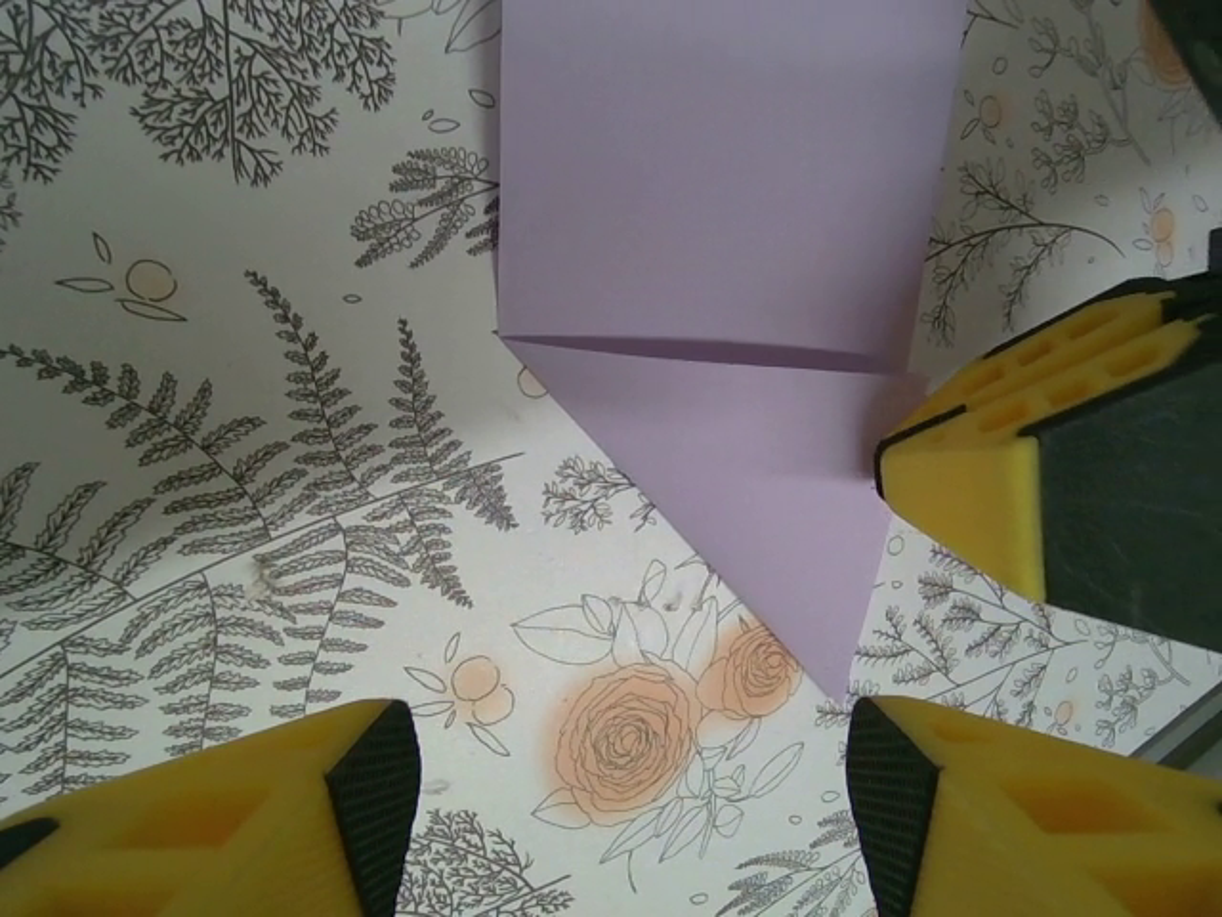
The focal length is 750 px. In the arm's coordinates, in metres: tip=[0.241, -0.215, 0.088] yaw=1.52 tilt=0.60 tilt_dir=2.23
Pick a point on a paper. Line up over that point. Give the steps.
Paper: pixel (728, 230)
Going straight down, the gripper lands at: (469, 597)
Error right in the image ≈ 0.060 m
Error up in the image ≈ 0.080 m
Image right, in the arm's axes = (cos(yaw), sin(yaw)) = (cos(1.52), sin(1.52)) = (0.051, 0.999)
Image up, in the arm's axes = (-sin(yaw), cos(yaw)) = (-0.999, 0.051)
Move = error right × image right + error up × image up = 0.060 × (0.051, 0.999) + 0.080 × (-0.999, 0.051) = (-0.077, 0.064) m
Target = tip + move = (0.241, -0.215) + (-0.077, 0.064) = (0.164, -0.151) m
Distance to move = √((-0.077)² + 0.064²) = 0.100 m
Lined up to begin with (within 0.02 m)? 0.100 ≥ 0.02, so no
